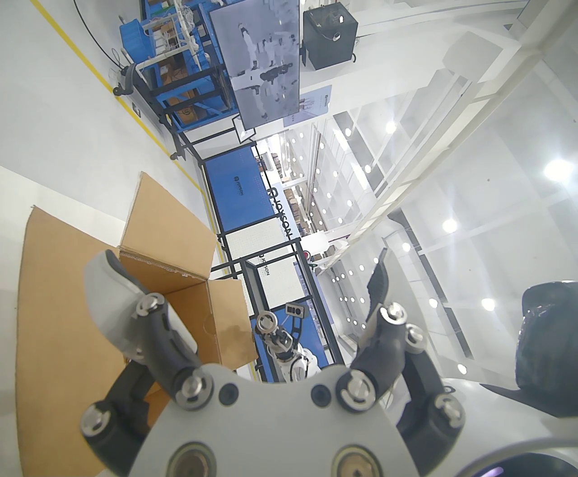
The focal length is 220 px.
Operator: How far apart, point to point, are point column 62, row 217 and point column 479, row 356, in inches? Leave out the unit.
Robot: 250.1
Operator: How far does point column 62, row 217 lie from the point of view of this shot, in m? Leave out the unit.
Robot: 0.370
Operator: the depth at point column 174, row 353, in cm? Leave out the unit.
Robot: 6.9
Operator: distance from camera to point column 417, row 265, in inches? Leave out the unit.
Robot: 205.5
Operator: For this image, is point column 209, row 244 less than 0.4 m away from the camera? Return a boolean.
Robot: false
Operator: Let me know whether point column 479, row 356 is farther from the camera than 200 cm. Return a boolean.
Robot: true
